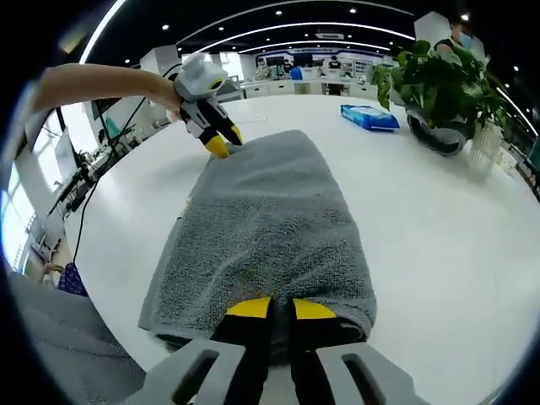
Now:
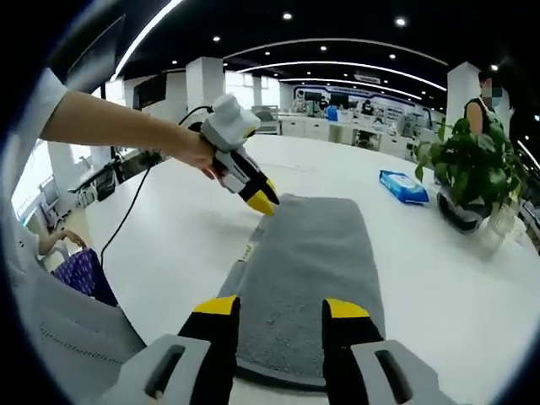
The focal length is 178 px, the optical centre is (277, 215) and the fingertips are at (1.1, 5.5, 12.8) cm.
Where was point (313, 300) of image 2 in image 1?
[253, 234]
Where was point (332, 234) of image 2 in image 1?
[280, 161]
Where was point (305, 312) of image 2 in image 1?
[244, 251]
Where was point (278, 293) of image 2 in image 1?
[216, 236]
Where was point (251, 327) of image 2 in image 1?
[188, 285]
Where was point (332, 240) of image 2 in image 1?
[280, 166]
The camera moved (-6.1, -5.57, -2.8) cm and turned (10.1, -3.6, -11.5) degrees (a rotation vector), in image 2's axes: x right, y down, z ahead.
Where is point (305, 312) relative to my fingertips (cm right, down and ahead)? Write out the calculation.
Same point in image 1: (244, 251)
Lens distortion: too large to triangulate
Depth by eye ≈ 18.2 cm
Right of the camera ≈ 3.2 cm
Down from the camera ≈ 11.2 cm
From the fingertips = (right, down, depth) - fingertips = (3.2, 11.2, 18.2) - (1.1, 5.5, 12.8) = (2.1, 5.7, 5.4) cm
Between the fingers? no
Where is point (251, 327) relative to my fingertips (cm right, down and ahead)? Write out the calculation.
Same point in image 1: (188, 285)
Lens distortion: too large to triangulate
Depth by eye ≈ 16.6 cm
Right of the camera ≈ -2.8 cm
Down from the camera ≈ 12.3 cm
From the fingertips = (right, down, depth) - fingertips = (-2.8, 12.3, 16.6) - (1.1, 5.5, 12.8) = (-3.9, 6.8, 3.8) cm
Between the fingers? no
